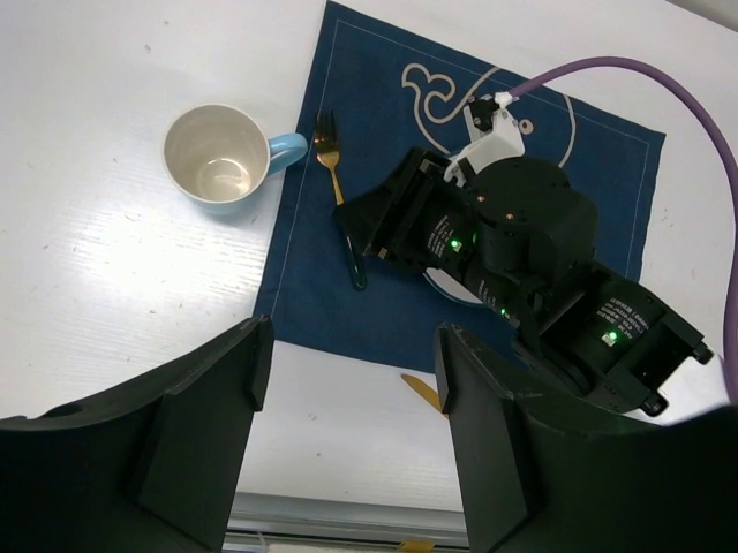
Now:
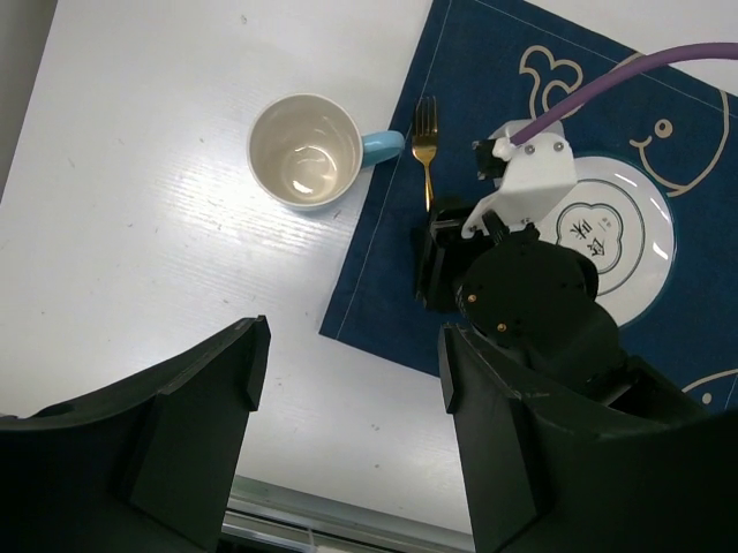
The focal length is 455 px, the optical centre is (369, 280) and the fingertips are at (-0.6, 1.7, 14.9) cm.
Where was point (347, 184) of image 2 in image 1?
[259, 181]
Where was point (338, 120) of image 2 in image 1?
[246, 128]
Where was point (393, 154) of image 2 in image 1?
[301, 156]
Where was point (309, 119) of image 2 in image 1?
[220, 129]
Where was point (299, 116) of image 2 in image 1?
[210, 126]
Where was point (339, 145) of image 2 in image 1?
[249, 152]
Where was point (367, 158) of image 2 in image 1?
[275, 160]
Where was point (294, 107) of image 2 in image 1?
[204, 117]
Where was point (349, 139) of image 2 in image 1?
[258, 145]
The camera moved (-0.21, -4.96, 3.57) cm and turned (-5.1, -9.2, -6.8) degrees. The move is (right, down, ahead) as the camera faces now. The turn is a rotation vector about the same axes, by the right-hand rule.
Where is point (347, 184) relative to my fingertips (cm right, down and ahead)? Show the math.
In image 1: (259, 181)
Lens distortion: small
With the camera's turn undone = (259, 181) rotated by (5.1, 9.2, 6.8) degrees = (347, 132)
Parallax in y = 132 - 184 = -52 px
Pixels from centre = 132 - 280 = -148 px
Depth = (focal length × move down - pixels from centre × move ahead) / parallax = (455 × (-4.96) - (-148) × 3.57) / (-52) = (-2256.8 - (-528.36)) / (-52) = -1728.44 / (-52) = 33.2 cm
Right of the camera = (x - centre x) × depth / focal length = (347 - 369) × 33.2 / 455 = -1.6 cm
Down from the camera = (y - centre y) × depth / focal length = (184 - 280) × 33.2 / 455 = -7.0 cm
From the fingertips = (right, down, depth) - fingertips = (-1.6, -7.0, 33.2) - (-0.6, 1.7, 14.9) = (-1.0, -8.7, 18.3) cm
If I closed now, would that point be between the fingertips? no
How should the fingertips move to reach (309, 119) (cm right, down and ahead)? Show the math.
In image 1: (220, 129)
Lens distortion: small
With the camera's turn undone = (220, 129) rotated by (5.1, 9.2, 6.8) degrees = (315, 76)
Parallax in y = 76 - 119 = -43 px
Pixels from centre = 76 - 280 = -204 px
Depth = (focal length × move down - pixels from centre × move ahead) / parallax = (455 × (-4.96) - (-204) × 3.57) / (-43) = (-2256.8 - (-728.28)) / (-43) = -1528.52 / (-43) = 35.5 cm
Right of the camera = (x - centre x) × depth / focal length = (309 - 369) × 35.5 / 455 = -4.7 cm
Down from the camera = (y - centre y) × depth / focal length = (119 - 280) × 35.5 / 455 = -12.6 cm
From the fingertips = (right, down, depth) - fingertips = (-4.7, -12.6, 35.5) - (-0.6, 1.7, 14.9) = (-4.1, -14.3, 20.6) cm
If I closed now, would that point be between the fingertips? no
